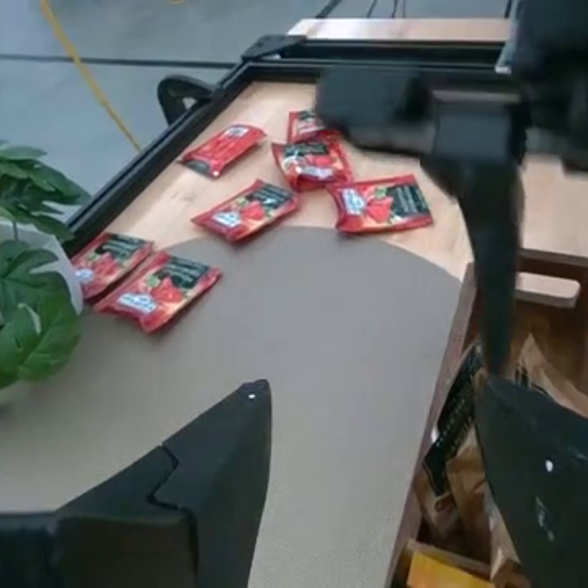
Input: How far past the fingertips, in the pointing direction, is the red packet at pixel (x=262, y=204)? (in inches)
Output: 13.8 inches
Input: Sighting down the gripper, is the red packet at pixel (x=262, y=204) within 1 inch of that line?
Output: no
